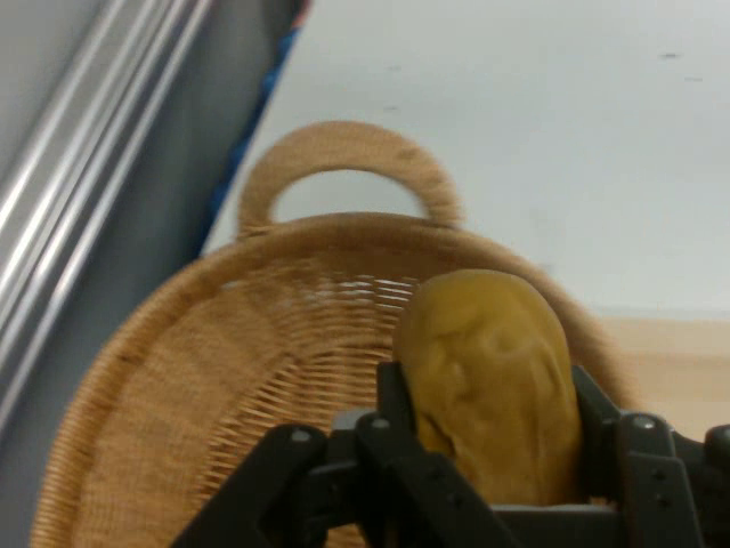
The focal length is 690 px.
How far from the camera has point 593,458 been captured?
5.88 inches

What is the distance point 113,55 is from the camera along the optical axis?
1.900 feet

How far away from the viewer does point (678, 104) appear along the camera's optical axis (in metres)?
0.433

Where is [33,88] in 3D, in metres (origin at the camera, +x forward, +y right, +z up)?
(0.549, -0.262, 0.146)

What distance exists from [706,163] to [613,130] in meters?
0.057

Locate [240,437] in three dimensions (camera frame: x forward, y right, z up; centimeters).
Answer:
(36.9, -6.7, -8.8)

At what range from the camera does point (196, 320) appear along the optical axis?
0.357 metres

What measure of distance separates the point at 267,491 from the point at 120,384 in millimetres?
247

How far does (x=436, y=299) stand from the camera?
0.554 ft

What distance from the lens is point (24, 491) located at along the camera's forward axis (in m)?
0.607

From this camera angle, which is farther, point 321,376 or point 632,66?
point 632,66

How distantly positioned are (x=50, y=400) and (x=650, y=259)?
51.3 centimetres

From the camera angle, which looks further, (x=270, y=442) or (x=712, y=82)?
(x=712, y=82)

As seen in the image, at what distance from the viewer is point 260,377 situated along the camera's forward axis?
37.4 centimetres

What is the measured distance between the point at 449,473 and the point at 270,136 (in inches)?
15.87

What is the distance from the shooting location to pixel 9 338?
0.482m

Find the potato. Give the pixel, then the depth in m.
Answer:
[491,381], 0.151 m
